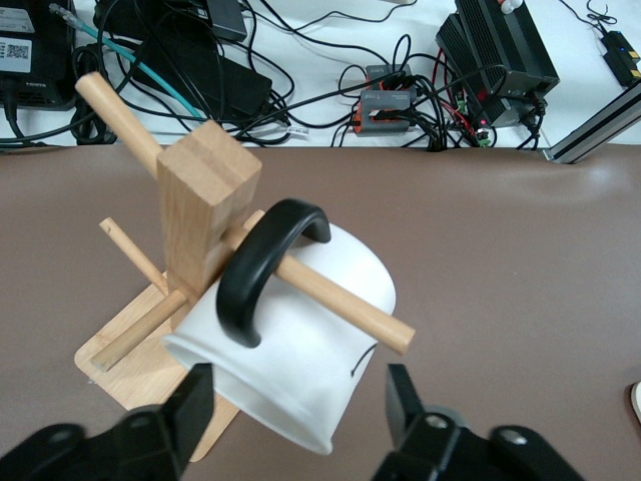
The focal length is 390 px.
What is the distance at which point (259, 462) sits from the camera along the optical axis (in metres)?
0.396

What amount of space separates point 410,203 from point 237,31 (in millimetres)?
384

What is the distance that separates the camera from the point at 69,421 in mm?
362

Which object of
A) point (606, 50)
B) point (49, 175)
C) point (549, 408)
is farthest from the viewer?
point (606, 50)

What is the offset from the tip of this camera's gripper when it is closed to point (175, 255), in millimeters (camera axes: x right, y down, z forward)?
(-59, -57, 16)

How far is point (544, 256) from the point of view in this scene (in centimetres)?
64.5

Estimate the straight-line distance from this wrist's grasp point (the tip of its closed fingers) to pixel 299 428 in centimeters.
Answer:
2.0

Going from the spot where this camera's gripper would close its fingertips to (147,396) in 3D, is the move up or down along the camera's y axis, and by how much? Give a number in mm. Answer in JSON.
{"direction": "down", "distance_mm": 88}

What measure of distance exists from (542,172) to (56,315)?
79.9 centimetres

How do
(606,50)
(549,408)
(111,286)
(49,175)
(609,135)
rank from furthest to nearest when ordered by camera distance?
(606,50) > (609,135) > (549,408) > (49,175) > (111,286)

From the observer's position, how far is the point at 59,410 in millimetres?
363

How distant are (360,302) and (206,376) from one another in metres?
0.066

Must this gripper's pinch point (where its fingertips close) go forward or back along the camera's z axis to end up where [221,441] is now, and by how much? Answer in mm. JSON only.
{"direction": "forward", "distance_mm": 229}

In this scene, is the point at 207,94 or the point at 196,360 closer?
the point at 196,360

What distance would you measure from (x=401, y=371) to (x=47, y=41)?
588 mm

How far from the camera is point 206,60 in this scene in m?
0.551

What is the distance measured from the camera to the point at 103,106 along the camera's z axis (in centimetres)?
18.1

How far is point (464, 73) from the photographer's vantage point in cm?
73.2

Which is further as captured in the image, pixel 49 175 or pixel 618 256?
pixel 618 256

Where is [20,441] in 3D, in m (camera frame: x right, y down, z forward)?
(-0.271, 0.176, 0.346)

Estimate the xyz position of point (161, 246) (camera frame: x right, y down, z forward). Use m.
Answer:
(-0.190, 0.001, 0.454)

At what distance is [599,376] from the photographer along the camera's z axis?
0.578 meters

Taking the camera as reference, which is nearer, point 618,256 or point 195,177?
point 195,177

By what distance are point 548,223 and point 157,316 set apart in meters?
0.681

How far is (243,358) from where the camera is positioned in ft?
0.511

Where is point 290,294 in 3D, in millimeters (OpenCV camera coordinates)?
(-14, 21, 165)

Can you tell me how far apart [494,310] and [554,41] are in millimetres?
813
